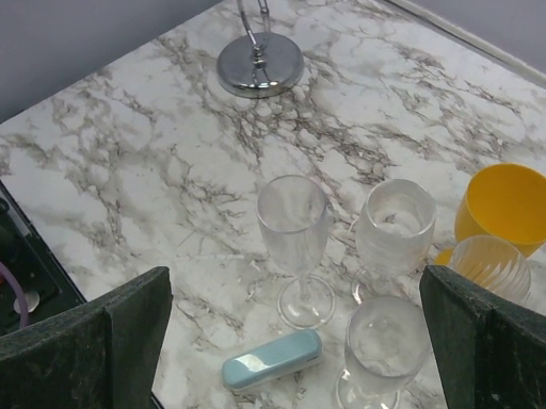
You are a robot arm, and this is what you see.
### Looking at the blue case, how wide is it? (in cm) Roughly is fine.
4

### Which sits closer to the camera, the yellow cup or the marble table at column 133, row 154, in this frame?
yellow cup

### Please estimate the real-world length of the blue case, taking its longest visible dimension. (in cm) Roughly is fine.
11

